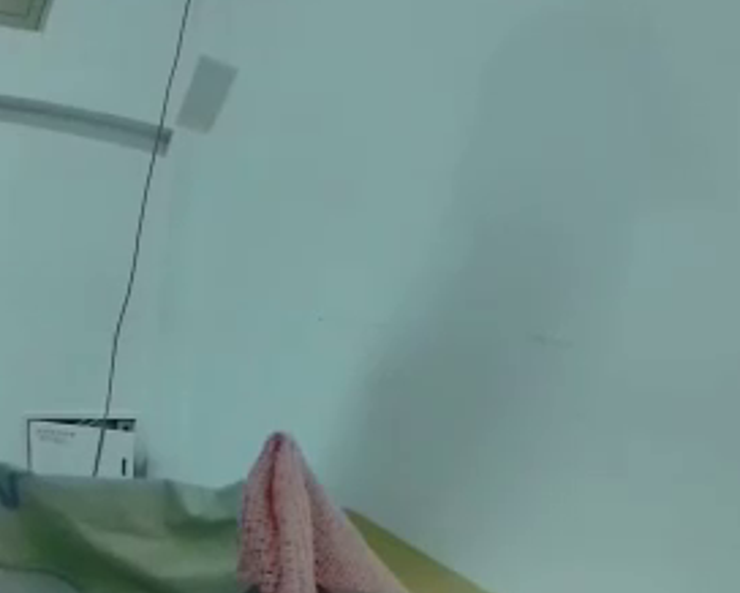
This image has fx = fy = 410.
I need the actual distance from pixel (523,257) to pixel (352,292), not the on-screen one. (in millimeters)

246 millimeters

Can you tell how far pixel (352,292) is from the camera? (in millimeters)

573 millimeters

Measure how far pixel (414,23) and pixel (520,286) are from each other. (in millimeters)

413 millimeters

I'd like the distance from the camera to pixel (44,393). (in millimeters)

823 millimeters

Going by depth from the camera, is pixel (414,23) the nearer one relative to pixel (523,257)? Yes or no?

No

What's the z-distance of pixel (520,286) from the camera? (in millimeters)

397 millimeters

